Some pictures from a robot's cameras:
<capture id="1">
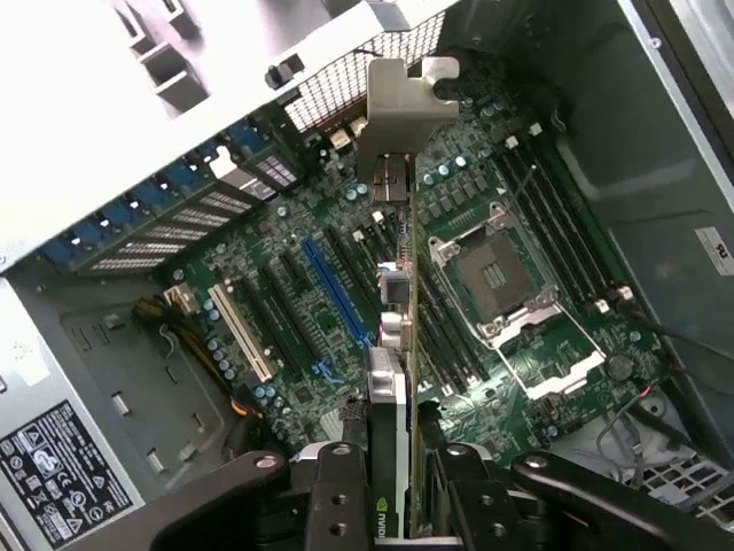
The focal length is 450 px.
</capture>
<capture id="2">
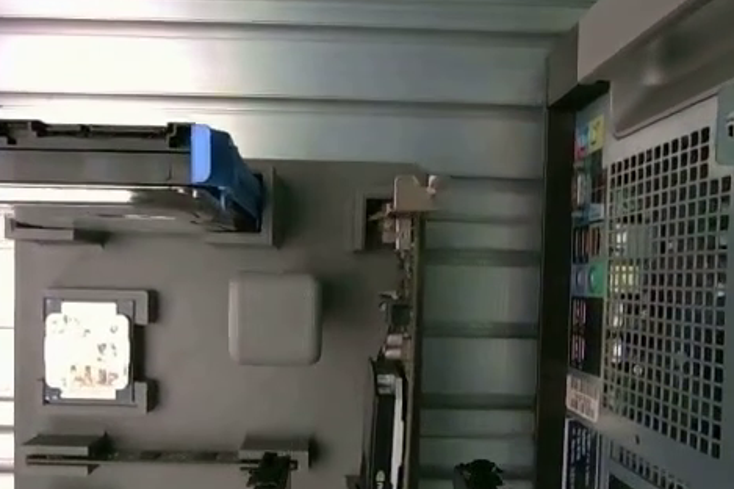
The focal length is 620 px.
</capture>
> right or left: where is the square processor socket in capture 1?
right
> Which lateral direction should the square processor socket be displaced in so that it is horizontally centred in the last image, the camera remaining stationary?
right
